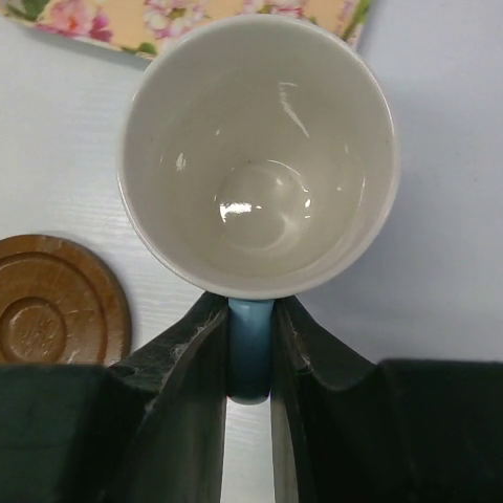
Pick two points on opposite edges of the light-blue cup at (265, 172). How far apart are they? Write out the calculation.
Actual size: about 7.8 cm
Edge pixels: (186, 34), (327, 279)
Size in the image = sqrt((327 - 186)^2 + (279 - 34)^2) = 283 px
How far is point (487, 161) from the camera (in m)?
0.216
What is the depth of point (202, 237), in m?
0.145
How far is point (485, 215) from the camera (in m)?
0.213
